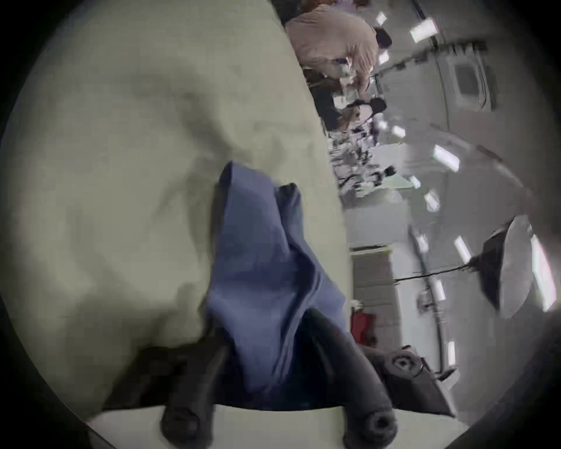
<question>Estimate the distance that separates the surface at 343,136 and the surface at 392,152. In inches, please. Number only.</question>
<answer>112.0</answer>
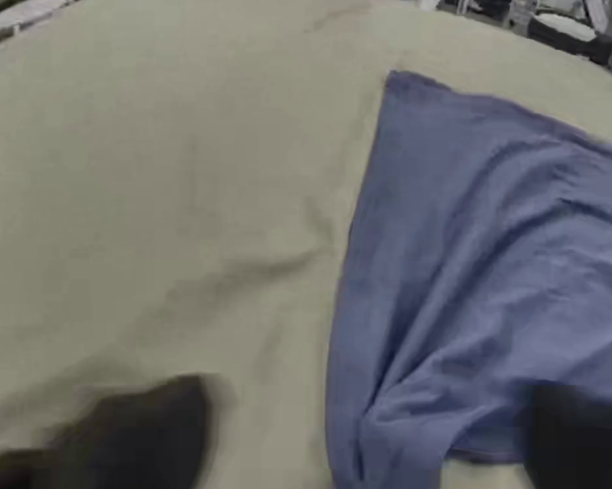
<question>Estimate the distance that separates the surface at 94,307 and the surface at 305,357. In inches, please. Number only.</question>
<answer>5.3</answer>
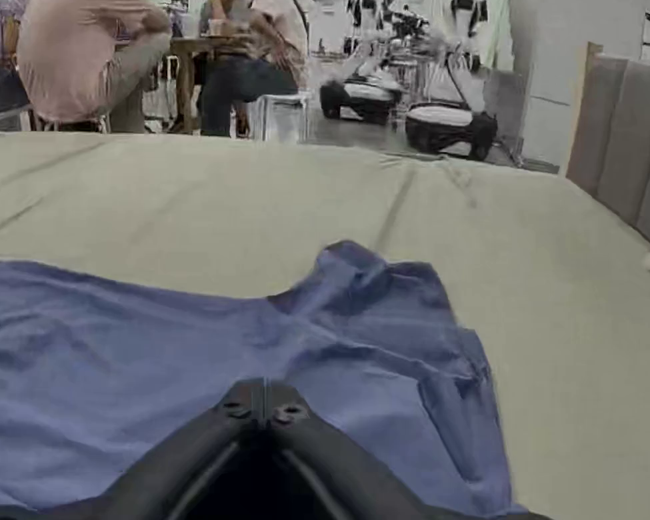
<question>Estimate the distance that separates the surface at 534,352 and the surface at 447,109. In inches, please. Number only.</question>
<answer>106.7</answer>
